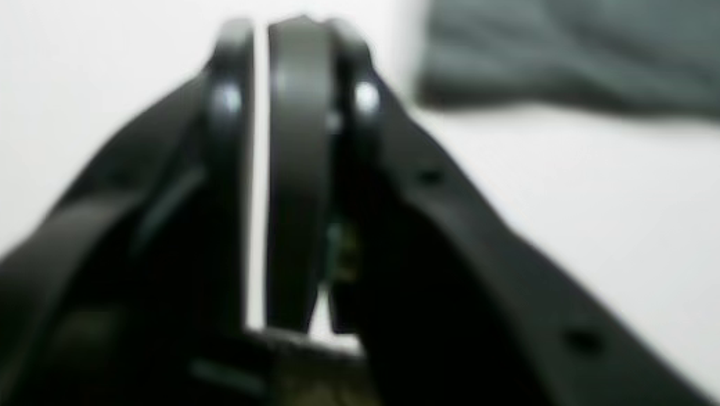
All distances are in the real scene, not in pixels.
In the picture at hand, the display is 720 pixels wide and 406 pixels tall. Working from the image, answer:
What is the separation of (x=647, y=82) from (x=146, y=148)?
0.414ft

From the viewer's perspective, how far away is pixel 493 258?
0.08 metres

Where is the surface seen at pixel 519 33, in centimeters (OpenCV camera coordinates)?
(3.6, -3.9, 17.4)

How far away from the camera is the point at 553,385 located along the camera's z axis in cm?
6.2

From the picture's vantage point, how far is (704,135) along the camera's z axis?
17.8 cm

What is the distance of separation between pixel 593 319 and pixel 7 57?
16.8 centimetres

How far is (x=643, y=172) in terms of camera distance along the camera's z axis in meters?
0.18

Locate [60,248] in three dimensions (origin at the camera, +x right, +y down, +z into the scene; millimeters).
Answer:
(-30, 5, 73)

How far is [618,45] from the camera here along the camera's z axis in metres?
0.17

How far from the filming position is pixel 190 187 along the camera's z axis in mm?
90

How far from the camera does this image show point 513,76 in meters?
0.17

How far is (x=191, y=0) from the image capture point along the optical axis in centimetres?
18.2

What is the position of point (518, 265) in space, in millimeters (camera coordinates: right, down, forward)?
(15, 6, 76)

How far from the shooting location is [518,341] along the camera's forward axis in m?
0.07
